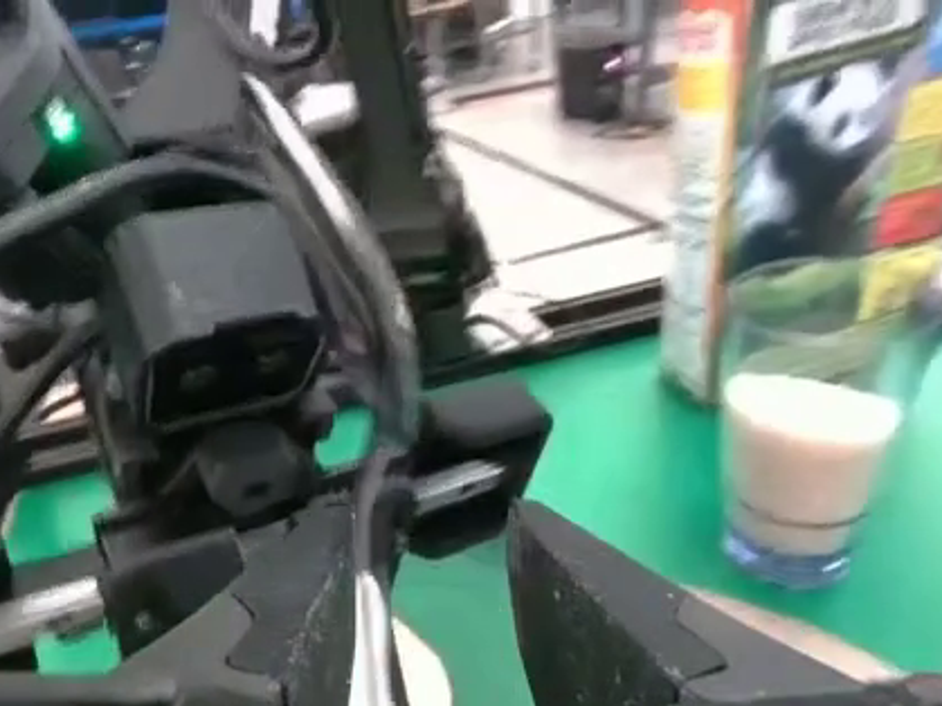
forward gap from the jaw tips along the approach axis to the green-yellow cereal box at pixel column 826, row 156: 354 millimeters
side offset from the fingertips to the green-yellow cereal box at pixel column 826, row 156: 259 millimeters right
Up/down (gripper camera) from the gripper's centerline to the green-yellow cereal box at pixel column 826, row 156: Up
